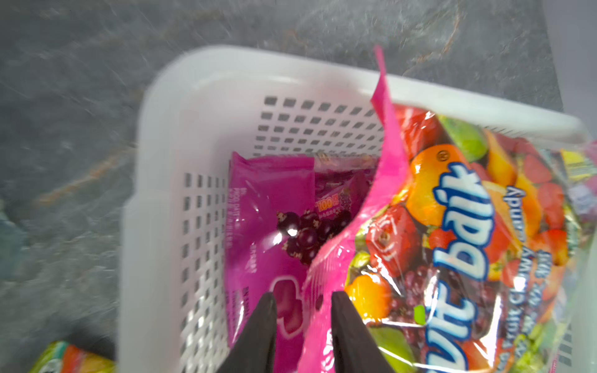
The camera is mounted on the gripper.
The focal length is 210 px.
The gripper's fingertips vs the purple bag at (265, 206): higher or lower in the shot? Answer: lower
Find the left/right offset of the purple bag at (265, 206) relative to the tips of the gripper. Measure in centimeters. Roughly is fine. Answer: left 2 cm
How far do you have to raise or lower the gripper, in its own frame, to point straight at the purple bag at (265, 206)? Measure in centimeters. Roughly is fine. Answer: up 2 cm
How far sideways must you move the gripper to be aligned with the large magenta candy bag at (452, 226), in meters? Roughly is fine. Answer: right 0.09 m
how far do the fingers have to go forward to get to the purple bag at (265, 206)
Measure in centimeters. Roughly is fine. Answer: 4 cm
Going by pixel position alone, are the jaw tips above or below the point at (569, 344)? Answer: above
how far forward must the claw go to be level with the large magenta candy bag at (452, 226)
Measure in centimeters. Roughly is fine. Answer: 4 cm
